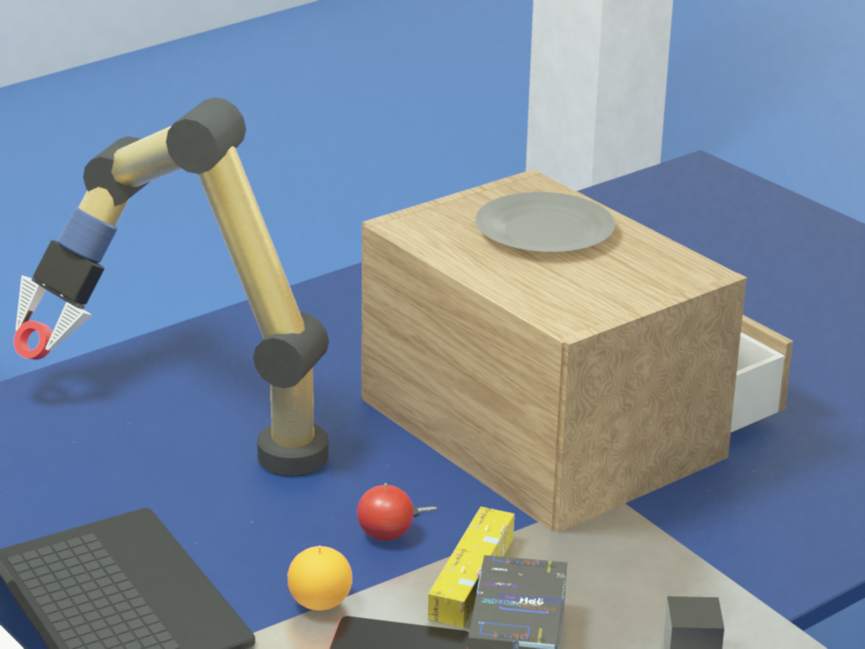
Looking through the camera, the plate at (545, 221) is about 2.7 m away.
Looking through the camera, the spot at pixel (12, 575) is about 2.4 m away.
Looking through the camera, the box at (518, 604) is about 2.3 m away.
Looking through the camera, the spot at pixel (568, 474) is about 2.5 m away.
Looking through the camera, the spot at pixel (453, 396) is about 2.7 m away.
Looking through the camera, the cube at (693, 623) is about 2.3 m away.
